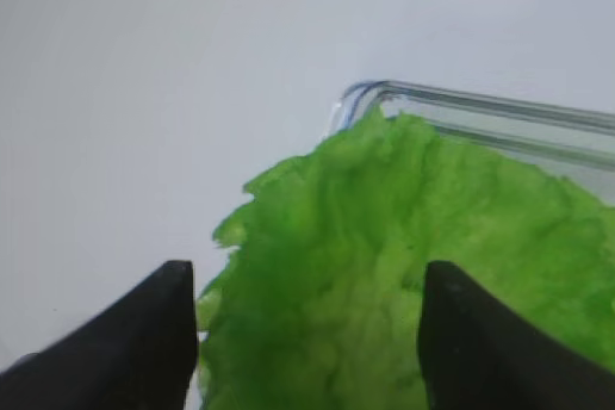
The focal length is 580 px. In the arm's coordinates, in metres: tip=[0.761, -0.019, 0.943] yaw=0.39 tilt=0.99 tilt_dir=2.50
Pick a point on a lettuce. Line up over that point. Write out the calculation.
Lettuce: at (315, 393)
Spot straight below the gripper: (489, 359)
Error right in the picture ≈ -0.020 m
Error up in the picture ≈ -0.014 m
Picture right, in the arm's axes = (cos(yaw), sin(yaw)) = (cos(0.39), sin(0.39)) = (0.925, 0.380)
Picture up, in the arm's axes = (-sin(yaw), cos(yaw)) = (-0.380, 0.925)
Move = error right × picture right + error up × picture up = -0.020 × (0.925, 0.380) + (-0.014) × (-0.380, 0.925) = (-0.013, -0.021) m
Goal = tip + move = (0.761, -0.019) + (-0.013, -0.021) = (0.748, -0.040) m
Length of the move = √((-0.013)² + (-0.021)²) = 0.025 m
Lined up to begin with (within 0.02 m)? 0.025 ≥ 0.02, so no
